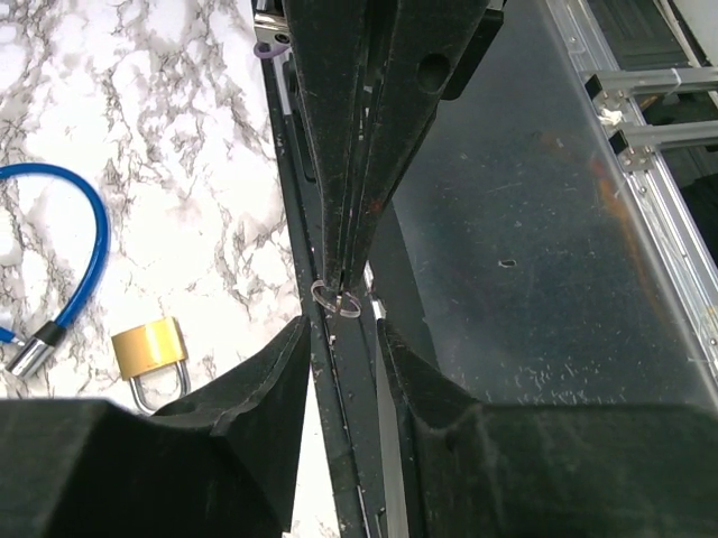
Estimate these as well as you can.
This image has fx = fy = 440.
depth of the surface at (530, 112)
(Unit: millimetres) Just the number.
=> 694
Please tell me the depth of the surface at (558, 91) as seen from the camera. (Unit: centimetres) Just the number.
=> 72.0
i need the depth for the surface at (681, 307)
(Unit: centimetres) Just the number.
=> 61.8
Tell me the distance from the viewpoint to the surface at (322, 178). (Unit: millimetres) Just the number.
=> 126
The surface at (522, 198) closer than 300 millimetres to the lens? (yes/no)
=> No
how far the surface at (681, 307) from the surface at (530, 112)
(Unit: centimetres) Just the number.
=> 36.6
